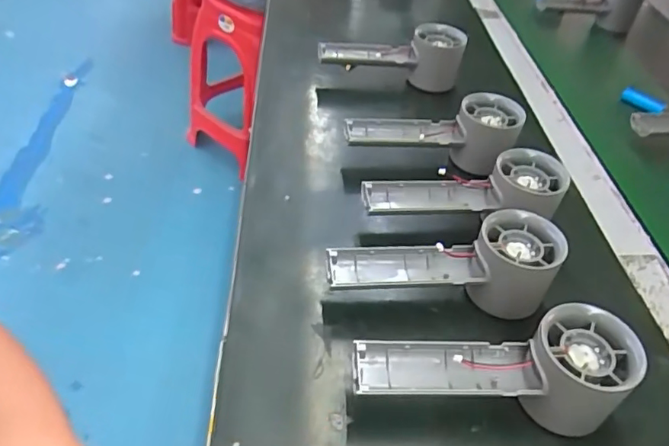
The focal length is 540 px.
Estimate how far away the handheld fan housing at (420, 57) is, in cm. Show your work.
Edges: (318, 44), (455, 81)
True size ≈ 16.4 cm
Apparent size = √((455 - 318)² + (81 - 44)²) = 142 px
Distance = focal length × true size / apparent size = 540 × 16.4 / 142 = 62.4 cm
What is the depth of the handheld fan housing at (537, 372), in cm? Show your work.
Edges: (351, 368), (647, 368)
True size ≈ 16.9 cm
Apparent size = 647 - 351 = 296 px
Distance = focal length × true size / apparent size = 540 × 16.9 / 296 = 30.8 cm
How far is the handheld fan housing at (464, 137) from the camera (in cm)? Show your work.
Edges: (344, 119), (497, 158)
True size ≈ 14.3 cm
Apparent size = √((497 - 344)² + (158 - 119)²) = 158 px
Distance = focal length × true size / apparent size = 540 × 14.3 / 158 = 48.9 cm
